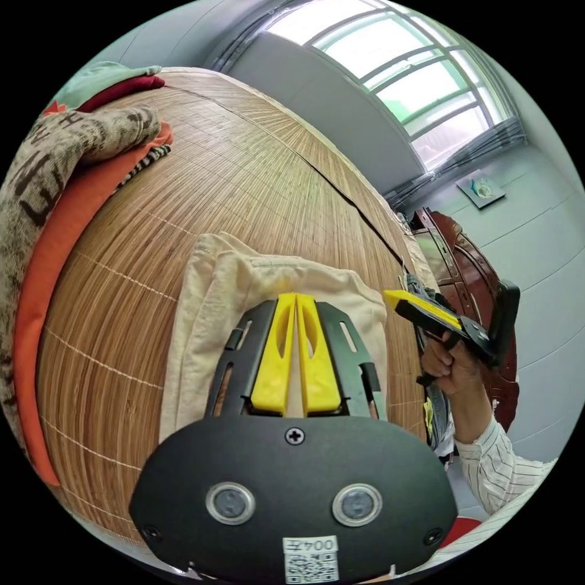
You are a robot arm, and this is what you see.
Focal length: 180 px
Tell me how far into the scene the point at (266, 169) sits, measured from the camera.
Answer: 331 millimetres
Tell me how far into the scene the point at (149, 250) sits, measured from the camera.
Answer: 139 millimetres
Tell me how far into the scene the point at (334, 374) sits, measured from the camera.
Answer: 71 millimetres
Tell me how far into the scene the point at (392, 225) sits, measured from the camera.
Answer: 1134 millimetres
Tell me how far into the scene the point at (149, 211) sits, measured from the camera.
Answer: 148 millimetres
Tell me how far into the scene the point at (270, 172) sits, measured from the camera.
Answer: 336 millimetres
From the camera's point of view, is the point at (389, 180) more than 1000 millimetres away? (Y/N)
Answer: Y
